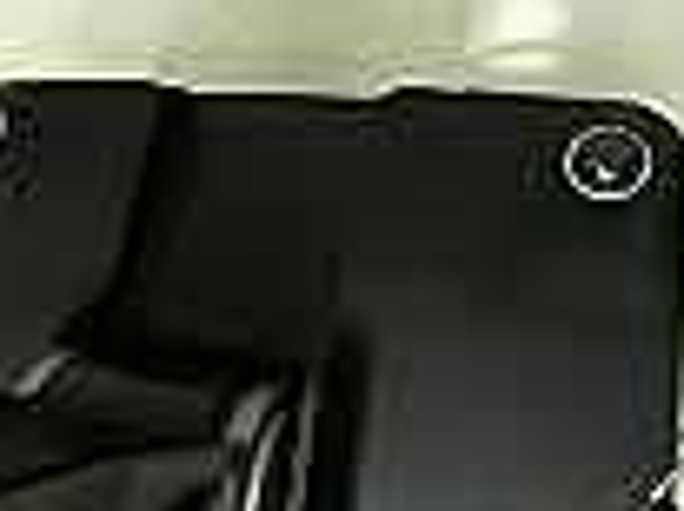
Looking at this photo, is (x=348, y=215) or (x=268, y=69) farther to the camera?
(x=268, y=69)

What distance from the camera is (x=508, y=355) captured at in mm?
404

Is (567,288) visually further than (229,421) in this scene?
Yes

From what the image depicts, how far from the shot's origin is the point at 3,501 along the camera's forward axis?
0.214 m

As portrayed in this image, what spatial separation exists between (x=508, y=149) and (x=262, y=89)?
1.519ft

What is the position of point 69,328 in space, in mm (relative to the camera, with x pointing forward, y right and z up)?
(473, -216, -58)

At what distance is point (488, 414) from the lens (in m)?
0.398

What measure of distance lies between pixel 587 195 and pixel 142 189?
13.92 inches

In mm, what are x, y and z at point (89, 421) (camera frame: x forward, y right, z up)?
(355, -150, -99)

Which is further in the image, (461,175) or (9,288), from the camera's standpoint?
(9,288)

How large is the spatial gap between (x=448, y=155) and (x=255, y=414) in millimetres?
228

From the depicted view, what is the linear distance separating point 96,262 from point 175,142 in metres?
0.131

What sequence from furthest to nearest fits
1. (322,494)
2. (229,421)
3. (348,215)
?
(348,215)
(322,494)
(229,421)

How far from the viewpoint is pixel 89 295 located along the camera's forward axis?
48.3 cm

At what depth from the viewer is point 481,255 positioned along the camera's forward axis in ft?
1.376

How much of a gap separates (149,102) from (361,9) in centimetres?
38.0

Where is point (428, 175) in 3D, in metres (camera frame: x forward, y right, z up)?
(0.439, 0.063, 0.059)

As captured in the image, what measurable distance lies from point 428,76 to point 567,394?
0.483 meters

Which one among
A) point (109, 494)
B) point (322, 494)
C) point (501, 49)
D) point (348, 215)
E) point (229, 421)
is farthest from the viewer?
point (501, 49)

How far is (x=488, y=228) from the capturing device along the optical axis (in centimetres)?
42.2

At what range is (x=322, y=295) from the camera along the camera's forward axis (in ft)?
1.524

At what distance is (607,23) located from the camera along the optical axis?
2.333 feet

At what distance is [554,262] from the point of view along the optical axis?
1.343ft
